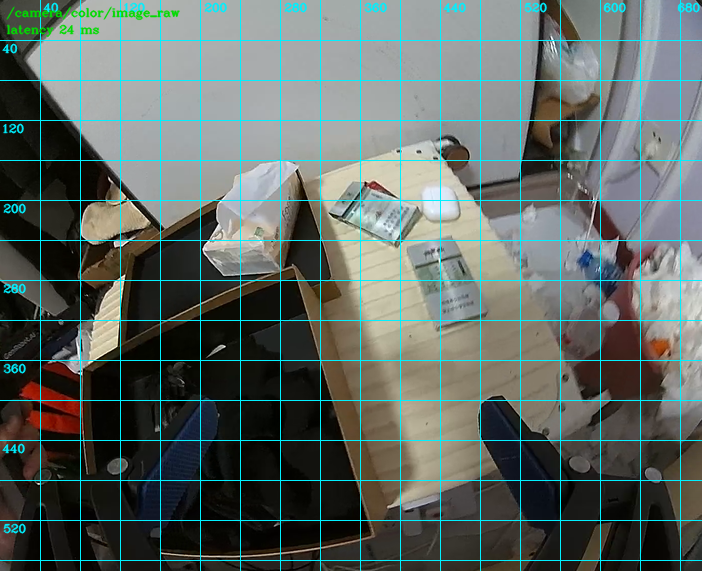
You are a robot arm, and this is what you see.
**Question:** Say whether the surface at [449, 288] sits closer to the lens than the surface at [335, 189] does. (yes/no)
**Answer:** yes

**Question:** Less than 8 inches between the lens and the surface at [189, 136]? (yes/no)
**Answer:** no

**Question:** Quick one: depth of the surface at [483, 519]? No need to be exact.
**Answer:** 15 inches

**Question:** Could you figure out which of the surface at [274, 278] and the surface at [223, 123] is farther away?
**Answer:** the surface at [223, 123]

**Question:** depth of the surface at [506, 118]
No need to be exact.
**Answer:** 17 inches

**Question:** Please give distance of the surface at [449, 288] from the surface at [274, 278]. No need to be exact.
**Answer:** 6 inches

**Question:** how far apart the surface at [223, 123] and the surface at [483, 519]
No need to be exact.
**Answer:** 29 inches

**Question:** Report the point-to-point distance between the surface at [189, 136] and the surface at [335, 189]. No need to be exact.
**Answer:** 9 inches

